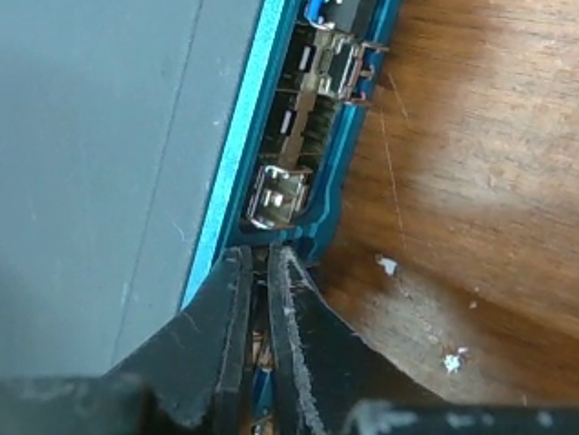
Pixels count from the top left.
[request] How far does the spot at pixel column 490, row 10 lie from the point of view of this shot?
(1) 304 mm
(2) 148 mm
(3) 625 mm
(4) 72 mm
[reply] (2)
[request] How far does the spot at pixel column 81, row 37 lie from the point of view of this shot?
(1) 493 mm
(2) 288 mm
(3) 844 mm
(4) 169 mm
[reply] (4)
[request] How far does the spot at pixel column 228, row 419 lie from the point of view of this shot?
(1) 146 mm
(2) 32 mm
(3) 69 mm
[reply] (3)
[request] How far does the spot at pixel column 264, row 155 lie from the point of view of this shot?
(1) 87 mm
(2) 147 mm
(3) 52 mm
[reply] (2)
